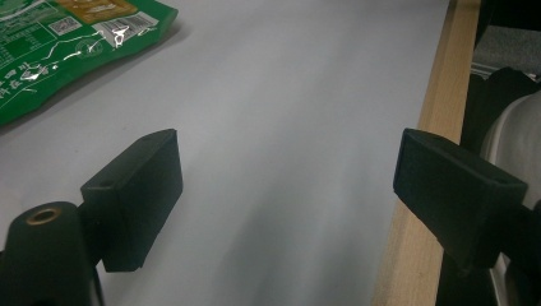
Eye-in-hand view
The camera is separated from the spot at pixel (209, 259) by 119 mm.
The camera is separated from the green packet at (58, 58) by 191 mm.
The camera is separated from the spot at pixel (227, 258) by 119 mm.
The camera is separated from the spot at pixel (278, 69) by 190 mm.
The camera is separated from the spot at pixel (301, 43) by 205 mm.
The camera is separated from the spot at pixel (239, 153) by 150 mm.
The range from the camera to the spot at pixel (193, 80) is 187 mm.
